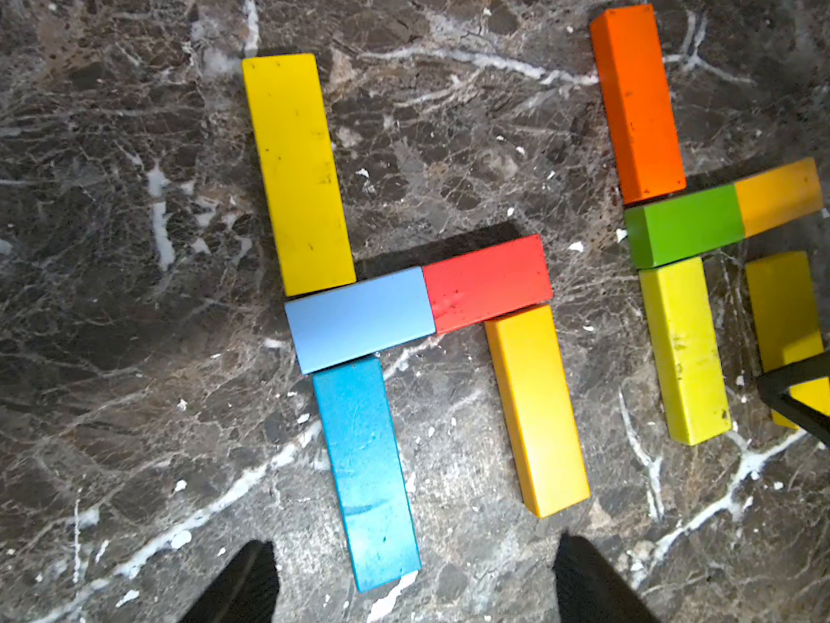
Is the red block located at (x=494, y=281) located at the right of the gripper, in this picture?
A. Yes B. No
A
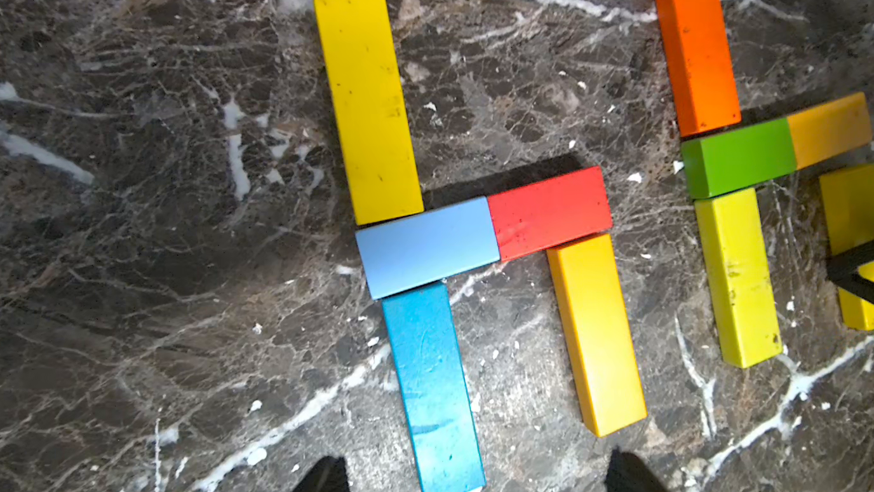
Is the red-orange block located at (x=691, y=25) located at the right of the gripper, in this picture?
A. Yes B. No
A
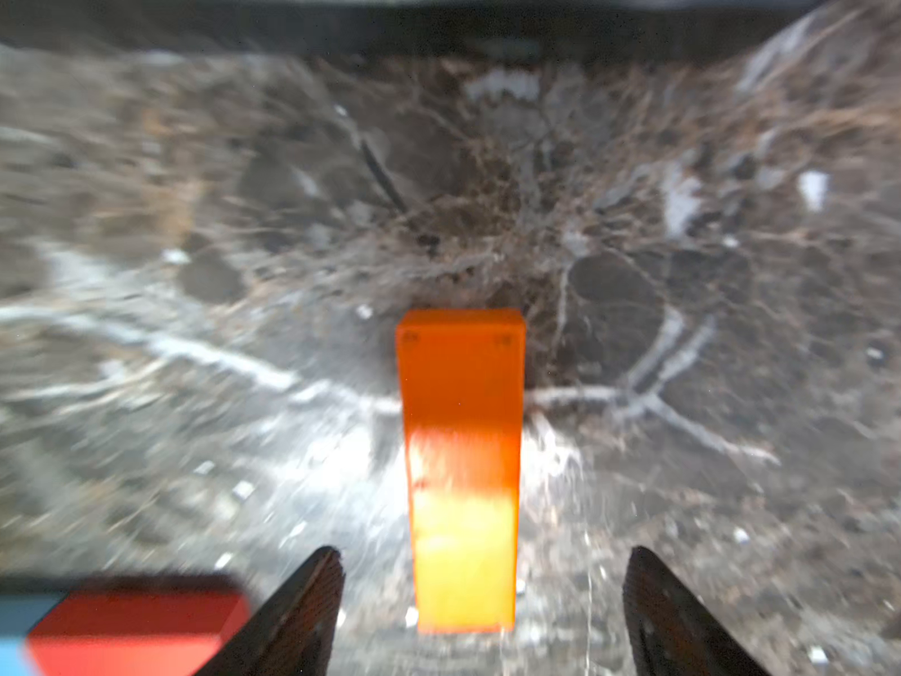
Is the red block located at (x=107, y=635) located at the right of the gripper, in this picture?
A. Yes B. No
B
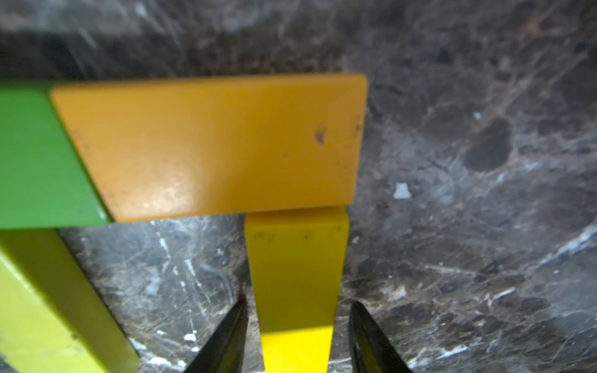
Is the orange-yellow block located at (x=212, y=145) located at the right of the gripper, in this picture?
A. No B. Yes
A
